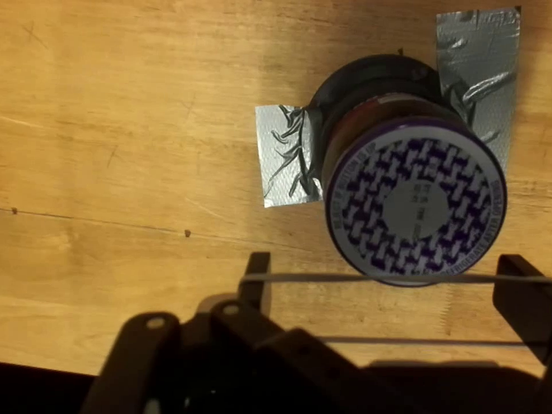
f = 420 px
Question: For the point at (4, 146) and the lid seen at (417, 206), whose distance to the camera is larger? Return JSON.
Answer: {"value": "point at (4, 146)"}

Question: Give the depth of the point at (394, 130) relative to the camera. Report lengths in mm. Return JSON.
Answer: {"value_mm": 150}

